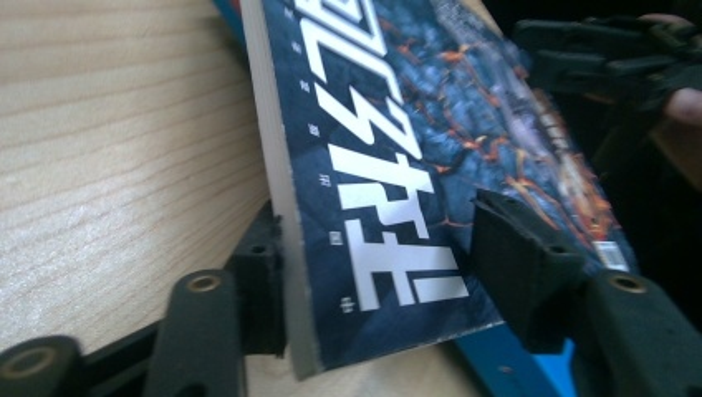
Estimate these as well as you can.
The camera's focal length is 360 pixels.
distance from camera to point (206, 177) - 12.7 centimeters
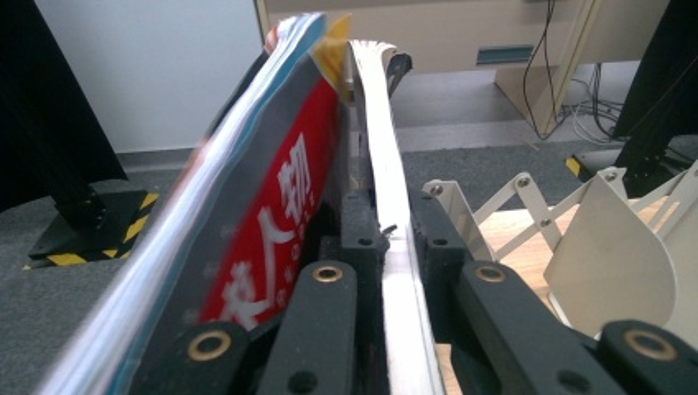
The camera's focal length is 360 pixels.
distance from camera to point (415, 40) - 135.0 centimeters
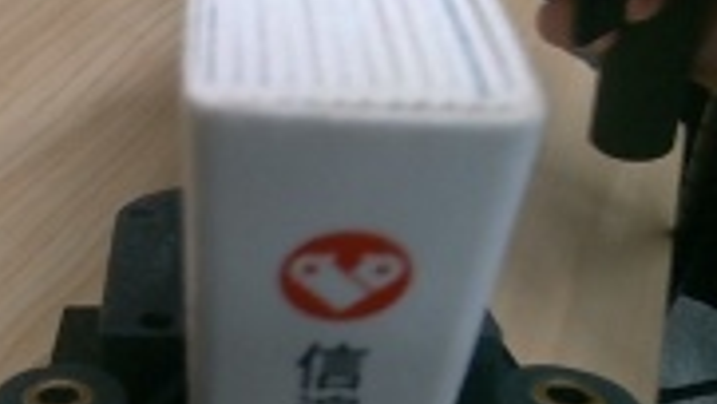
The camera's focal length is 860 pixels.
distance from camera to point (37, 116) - 20.3 centimeters
